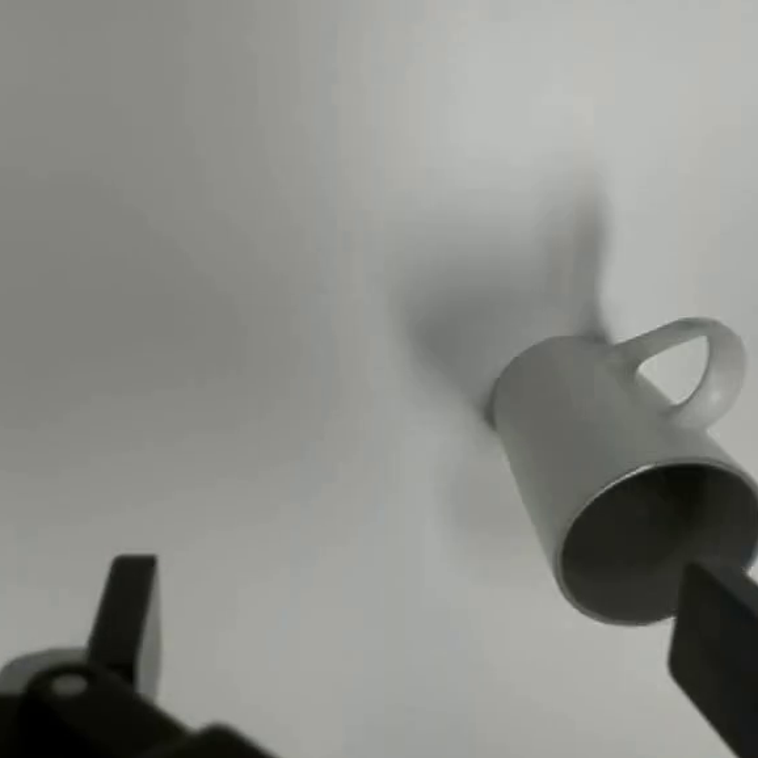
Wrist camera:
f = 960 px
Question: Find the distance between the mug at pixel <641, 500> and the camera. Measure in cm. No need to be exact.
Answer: 44 centimetres

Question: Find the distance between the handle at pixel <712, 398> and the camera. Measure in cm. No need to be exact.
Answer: 37 centimetres

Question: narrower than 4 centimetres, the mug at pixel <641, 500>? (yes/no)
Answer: no

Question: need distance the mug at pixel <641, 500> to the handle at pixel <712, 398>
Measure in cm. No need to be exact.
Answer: 8 centimetres

